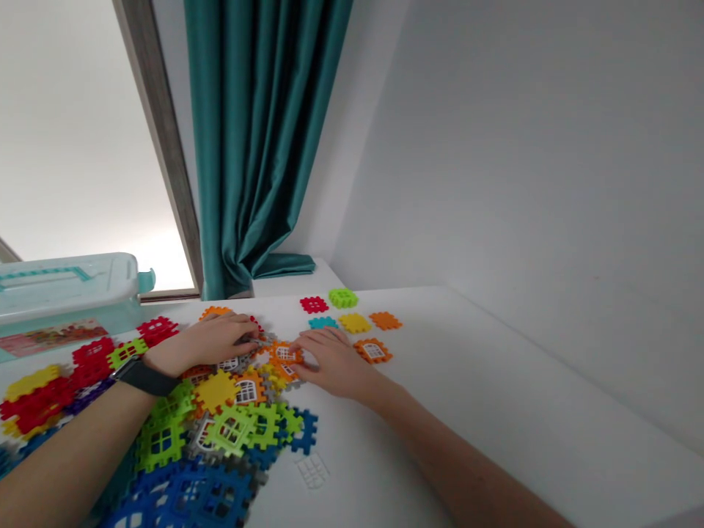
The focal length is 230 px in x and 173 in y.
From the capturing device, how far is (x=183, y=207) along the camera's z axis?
0.756m

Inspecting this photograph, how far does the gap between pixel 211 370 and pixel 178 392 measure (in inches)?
1.93

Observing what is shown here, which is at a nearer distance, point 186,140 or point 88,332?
point 88,332

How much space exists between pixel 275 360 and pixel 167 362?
0.530ft

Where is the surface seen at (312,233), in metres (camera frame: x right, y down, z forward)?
(-0.206, -0.212, 1.191)

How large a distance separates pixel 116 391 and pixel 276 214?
2.596ft

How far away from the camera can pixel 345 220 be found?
112.5cm

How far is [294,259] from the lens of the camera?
112.0cm

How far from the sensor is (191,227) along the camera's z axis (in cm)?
81.2

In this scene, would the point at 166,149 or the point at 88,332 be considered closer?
the point at 88,332

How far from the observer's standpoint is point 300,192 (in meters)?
0.772

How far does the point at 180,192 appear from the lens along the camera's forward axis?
712 millimetres

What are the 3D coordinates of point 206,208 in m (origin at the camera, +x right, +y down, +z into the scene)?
(-0.473, -0.248, 0.663)

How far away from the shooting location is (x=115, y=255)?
1.084ft

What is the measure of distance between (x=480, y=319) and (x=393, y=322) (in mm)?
223

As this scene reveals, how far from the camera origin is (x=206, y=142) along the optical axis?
21.62 inches

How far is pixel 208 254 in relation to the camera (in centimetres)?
79.9

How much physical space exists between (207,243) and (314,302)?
568 millimetres

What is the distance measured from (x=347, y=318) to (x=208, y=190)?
650mm

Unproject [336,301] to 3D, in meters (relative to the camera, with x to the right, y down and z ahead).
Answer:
(-0.034, 0.107, 0.506)
